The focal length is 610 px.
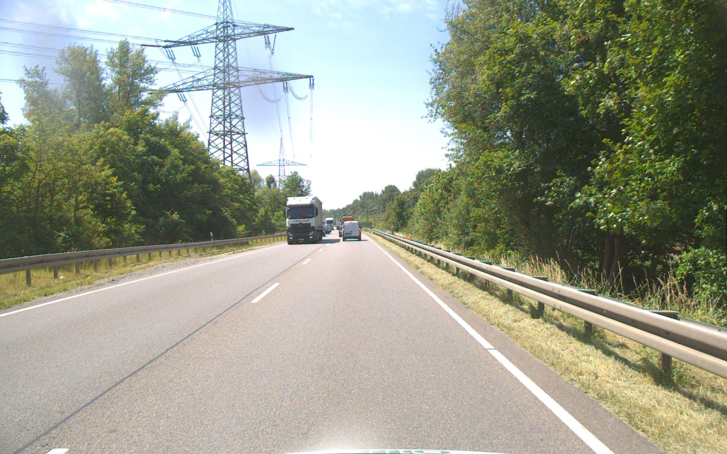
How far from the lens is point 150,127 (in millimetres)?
51798

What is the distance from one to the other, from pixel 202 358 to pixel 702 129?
9.70m

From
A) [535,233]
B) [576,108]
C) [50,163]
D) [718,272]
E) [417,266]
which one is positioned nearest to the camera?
[718,272]

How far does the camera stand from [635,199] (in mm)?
12380

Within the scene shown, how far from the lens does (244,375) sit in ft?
20.4

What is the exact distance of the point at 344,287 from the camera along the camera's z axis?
14983mm

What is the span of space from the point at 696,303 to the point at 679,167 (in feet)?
10.5

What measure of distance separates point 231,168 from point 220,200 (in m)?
16.4

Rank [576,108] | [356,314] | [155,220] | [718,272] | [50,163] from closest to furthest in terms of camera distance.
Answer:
[356,314] < [718,272] < [576,108] < [50,163] < [155,220]

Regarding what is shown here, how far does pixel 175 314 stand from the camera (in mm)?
10333

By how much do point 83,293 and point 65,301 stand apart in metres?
1.50

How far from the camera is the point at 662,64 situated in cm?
1062

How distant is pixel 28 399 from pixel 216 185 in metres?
57.9

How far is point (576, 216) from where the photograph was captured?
651 inches

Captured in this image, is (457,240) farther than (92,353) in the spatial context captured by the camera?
Yes

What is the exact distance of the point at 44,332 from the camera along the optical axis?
28.3 ft

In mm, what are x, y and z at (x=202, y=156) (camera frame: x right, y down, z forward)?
(-17538, -6703, 64314)

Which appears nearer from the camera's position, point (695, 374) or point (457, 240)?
point (695, 374)

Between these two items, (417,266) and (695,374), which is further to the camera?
(417,266)

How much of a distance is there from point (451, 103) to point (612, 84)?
11.6 m

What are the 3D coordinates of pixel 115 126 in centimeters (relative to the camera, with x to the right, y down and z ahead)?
(-2047, -744, 4930)

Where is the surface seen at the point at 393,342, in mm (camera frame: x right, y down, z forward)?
(323, 1492, 8044)

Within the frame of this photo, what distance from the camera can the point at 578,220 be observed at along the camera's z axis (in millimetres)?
16555
